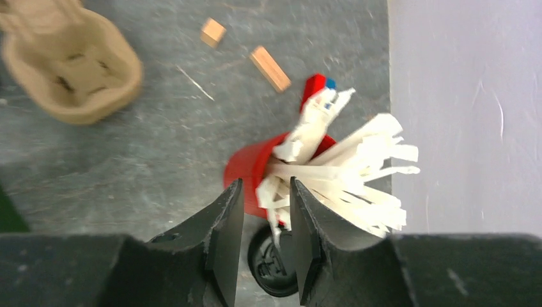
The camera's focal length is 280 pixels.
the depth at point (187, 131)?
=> 0.388 m
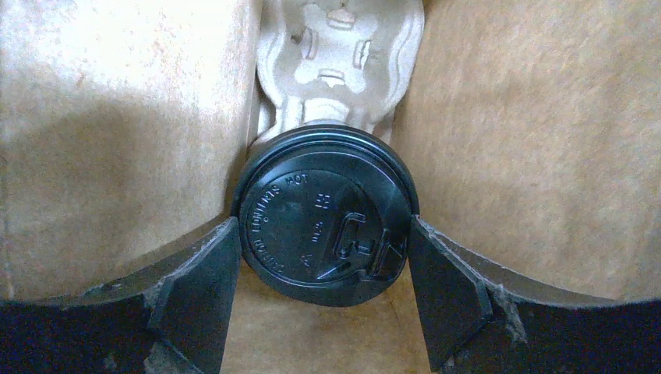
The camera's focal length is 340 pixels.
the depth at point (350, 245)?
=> 0.145 m
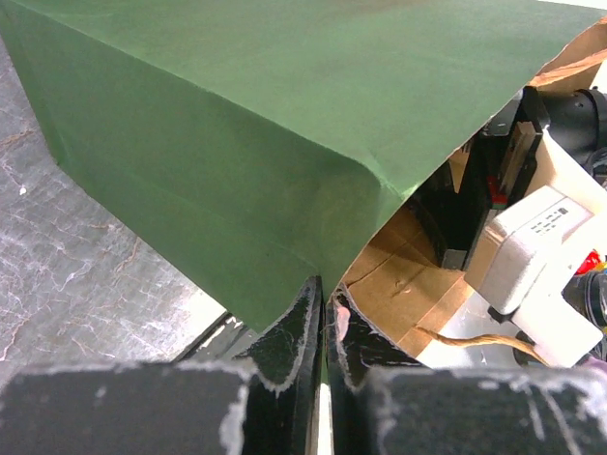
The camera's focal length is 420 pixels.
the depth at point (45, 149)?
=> 0.297 m
